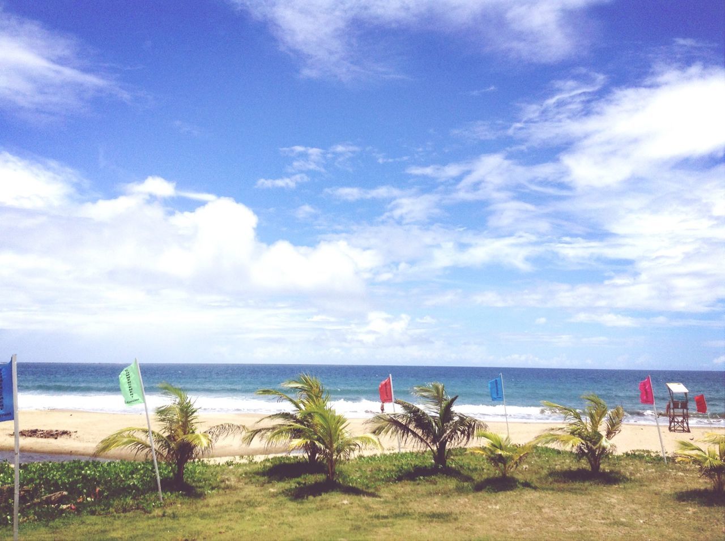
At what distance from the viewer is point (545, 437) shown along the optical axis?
40.6ft

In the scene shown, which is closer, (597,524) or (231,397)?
(597,524)

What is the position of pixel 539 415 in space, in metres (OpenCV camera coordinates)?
(14.63, 11.96, 38.34)

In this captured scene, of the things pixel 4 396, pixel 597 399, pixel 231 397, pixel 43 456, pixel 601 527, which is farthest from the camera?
pixel 231 397

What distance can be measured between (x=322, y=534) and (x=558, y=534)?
4141 mm

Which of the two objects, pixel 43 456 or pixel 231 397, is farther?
pixel 231 397

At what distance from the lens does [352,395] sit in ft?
193

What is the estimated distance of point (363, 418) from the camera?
1238 inches

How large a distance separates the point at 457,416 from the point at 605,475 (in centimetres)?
404

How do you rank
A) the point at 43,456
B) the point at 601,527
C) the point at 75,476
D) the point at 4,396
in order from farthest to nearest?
the point at 43,456 > the point at 75,476 > the point at 601,527 > the point at 4,396

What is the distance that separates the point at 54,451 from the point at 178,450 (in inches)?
454

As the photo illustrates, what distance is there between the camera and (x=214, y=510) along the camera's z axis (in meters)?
9.52

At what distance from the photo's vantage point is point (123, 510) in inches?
373

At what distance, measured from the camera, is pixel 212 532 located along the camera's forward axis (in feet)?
26.6

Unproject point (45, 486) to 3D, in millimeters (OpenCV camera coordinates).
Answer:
(-6964, 4761, 10195)

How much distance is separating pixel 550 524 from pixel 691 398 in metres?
63.4

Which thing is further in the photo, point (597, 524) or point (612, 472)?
point (612, 472)

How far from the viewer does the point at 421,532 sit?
26.9ft

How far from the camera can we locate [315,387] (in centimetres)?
1353

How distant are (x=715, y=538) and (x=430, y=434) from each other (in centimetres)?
641

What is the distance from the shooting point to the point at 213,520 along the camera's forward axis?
28.9 feet

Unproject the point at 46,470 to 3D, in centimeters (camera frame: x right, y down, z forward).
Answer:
(-781, 495, 1148)

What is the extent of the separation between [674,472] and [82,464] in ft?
53.1
